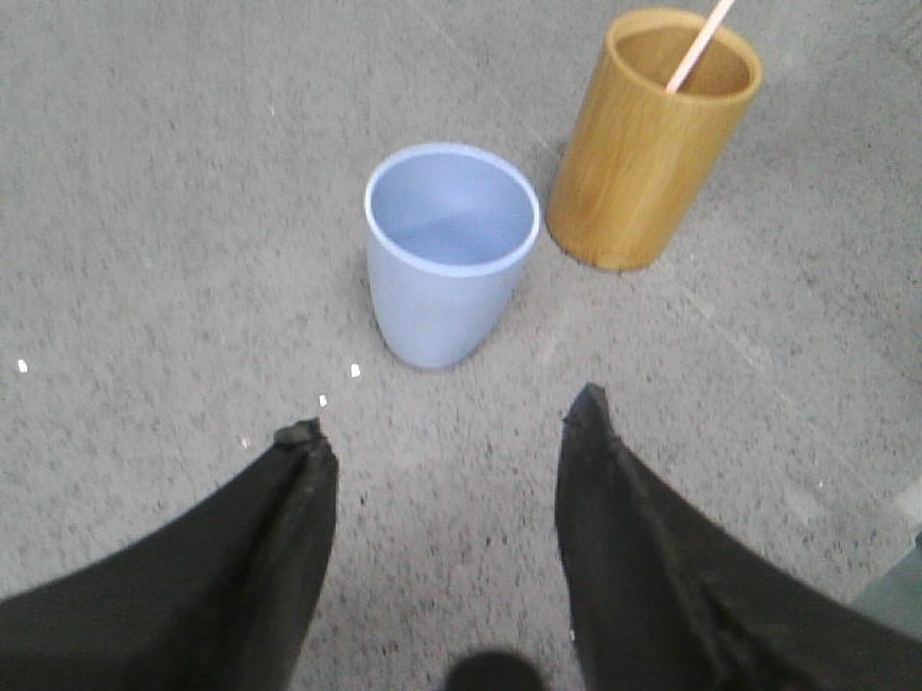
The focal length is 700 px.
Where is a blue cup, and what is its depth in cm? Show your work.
Pixel: (453, 215)
Edges: (449, 145), (459, 359)
Apparent size = sqrt((459 - 449)**2 + (359 - 145)**2) = 214 px
Physical size ~ 10.8 cm
Distance = focal length * physical size / apparent size = 700 * 10.8 / 214 = 35.3 cm
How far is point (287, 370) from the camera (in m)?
0.372
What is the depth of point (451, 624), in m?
0.310
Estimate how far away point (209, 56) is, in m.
0.510
